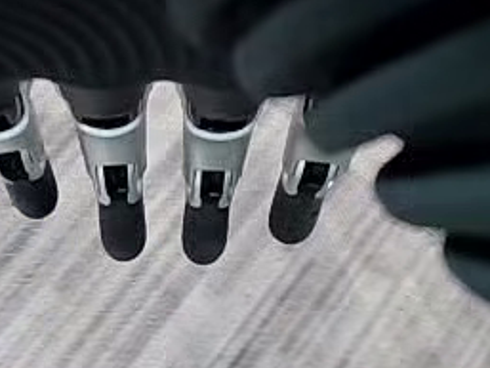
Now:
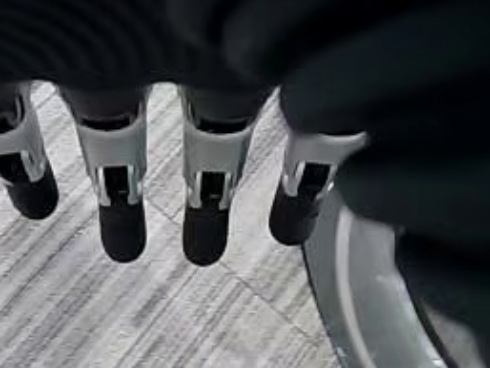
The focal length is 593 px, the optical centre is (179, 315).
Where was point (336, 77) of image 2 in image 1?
on the gripper
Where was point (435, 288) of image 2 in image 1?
on the gripper
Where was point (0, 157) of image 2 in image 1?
on the gripper
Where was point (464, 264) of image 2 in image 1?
on the gripper
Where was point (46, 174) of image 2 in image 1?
on the gripper
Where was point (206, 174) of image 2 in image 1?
on the gripper
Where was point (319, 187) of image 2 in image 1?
on the gripper
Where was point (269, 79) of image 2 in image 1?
on the gripper
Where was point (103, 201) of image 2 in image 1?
on the gripper
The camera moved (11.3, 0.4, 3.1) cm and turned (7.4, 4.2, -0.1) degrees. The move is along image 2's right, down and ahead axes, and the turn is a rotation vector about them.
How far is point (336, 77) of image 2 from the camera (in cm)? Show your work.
Match in image 1: it moves with the camera, so can't triangulate
Depth ≈ 6.4 cm
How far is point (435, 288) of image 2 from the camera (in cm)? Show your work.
Match in image 1: it moves with the camera, so can't triangulate
Depth ≈ 7.4 cm
